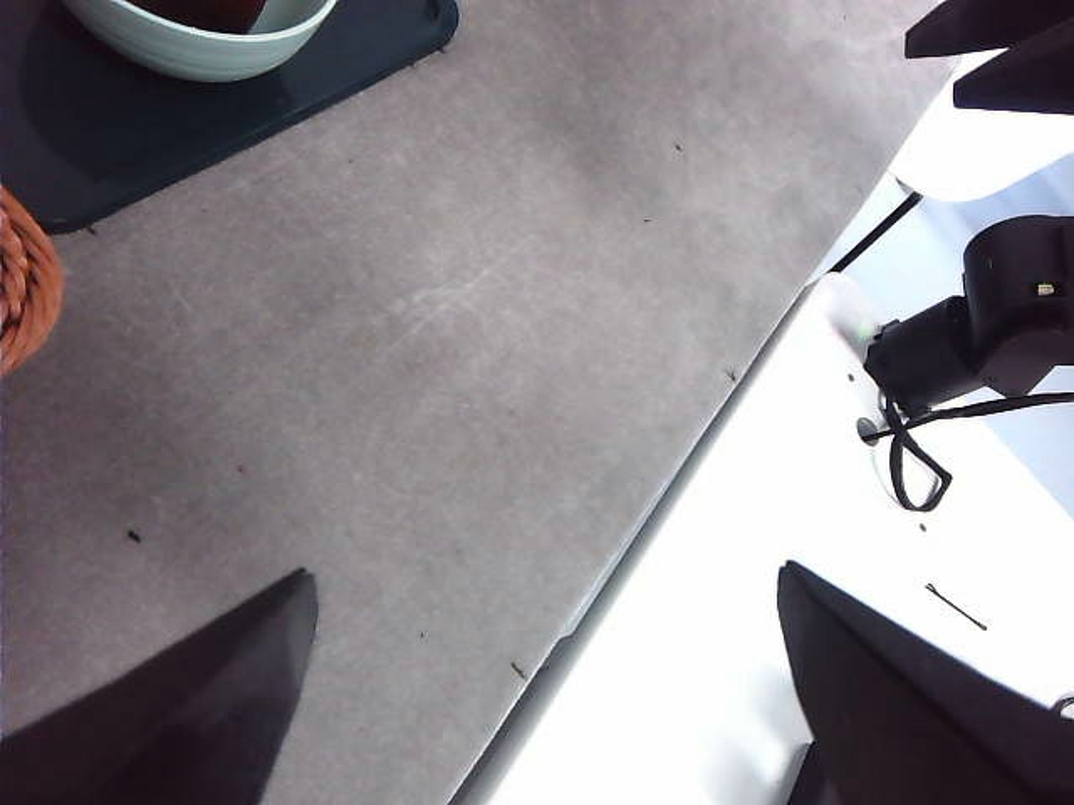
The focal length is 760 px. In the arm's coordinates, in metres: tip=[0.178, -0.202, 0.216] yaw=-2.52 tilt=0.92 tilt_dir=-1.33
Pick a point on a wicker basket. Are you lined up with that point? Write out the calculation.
Wicker basket: pixel (31, 277)
Spot straight below the gripper: (317, 702)
Gap right in the image: about -0.112 m
Gap up in the image: about 0.107 m
Image right, in the arm's axes = (cos(yaw), sin(yaw)) = (cos(-2.52), sin(-2.52)) = (-0.813, -0.582)
Image up, in the arm's axes = (-sin(yaw), cos(yaw)) = (0.582, -0.813)
Move = gap right * image right + gap up * image up = -0.112 * (-0.813, -0.582) + 0.107 * (0.582, -0.813) = (0.153, -0.022) m
Goal = tip + move = (0.178, -0.202) + (0.153, -0.022) = (0.331, -0.224) m
Length of the move = sqrt(0.153^2 + (-0.022)^2) = 0.155 m
Lined up (within 0.02 m)? 0.155 >= 0.02, so no
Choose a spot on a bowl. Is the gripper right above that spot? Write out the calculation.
Bowl: pixel (180, 51)
Spot straight below the gripper: (317, 702)
Gap right in the image: about -0.093 m
Gap up in the image: about 0.222 m
Image right, in the arm's axes = (cos(yaw), sin(yaw)) = (cos(-2.52), sin(-2.52)) = (-0.813, -0.582)
Image up, in the arm's axes = (-sin(yaw), cos(yaw)) = (0.582, -0.813)
Move = gap right * image right + gap up * image up = -0.093 * (-0.813, -0.582) + 0.222 * (0.582, -0.813) = (0.205, -0.126) m
Goal = tip + move = (0.178, -0.202) + (0.205, -0.126) = (0.383, -0.328) m
Length of the move = sqrt(0.205^2 + (-0.126)^2) = 0.241 m
Lined up (within 0.02 m)? 0.241 >= 0.02, so no
